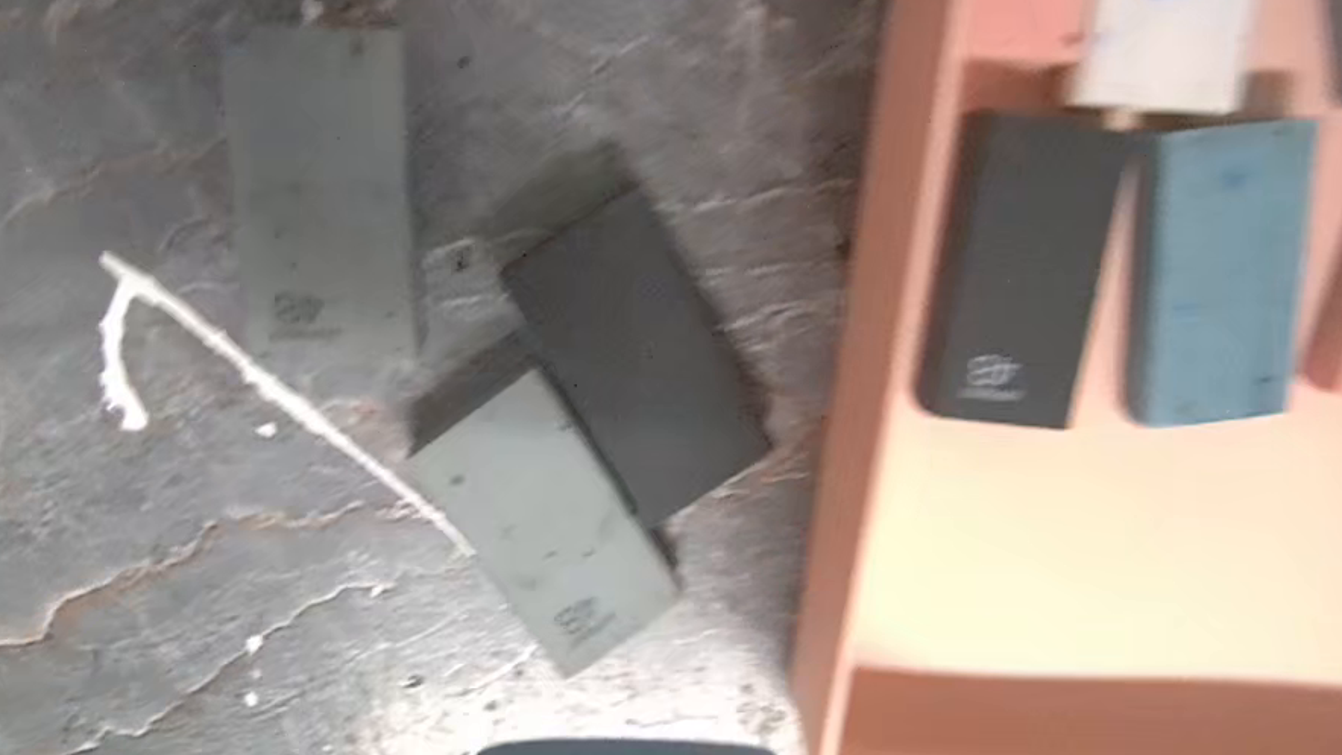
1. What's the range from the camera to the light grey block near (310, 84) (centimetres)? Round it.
~14 cm
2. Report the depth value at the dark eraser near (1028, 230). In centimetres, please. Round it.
~15 cm
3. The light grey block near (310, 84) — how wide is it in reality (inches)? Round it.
~1 in
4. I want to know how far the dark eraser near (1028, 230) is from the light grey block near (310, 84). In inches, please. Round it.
~4 in
